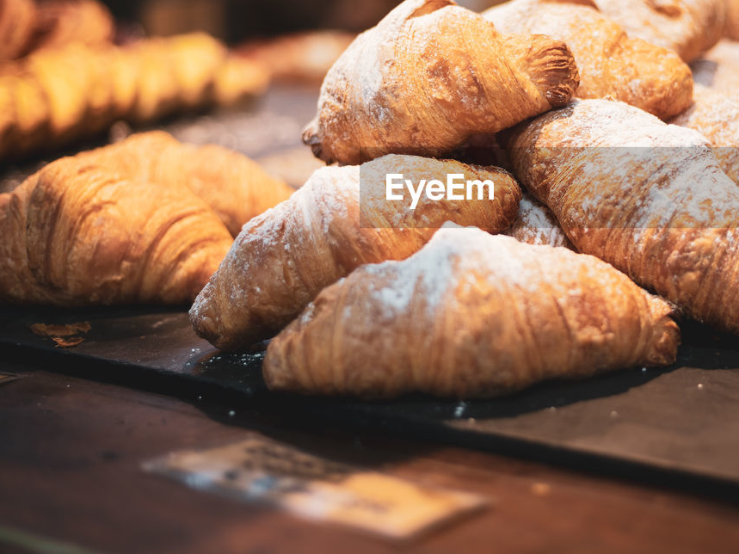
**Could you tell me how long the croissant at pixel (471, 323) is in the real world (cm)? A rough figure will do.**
14

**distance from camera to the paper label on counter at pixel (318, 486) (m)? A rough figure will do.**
0.44

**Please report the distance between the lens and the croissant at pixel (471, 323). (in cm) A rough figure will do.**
49

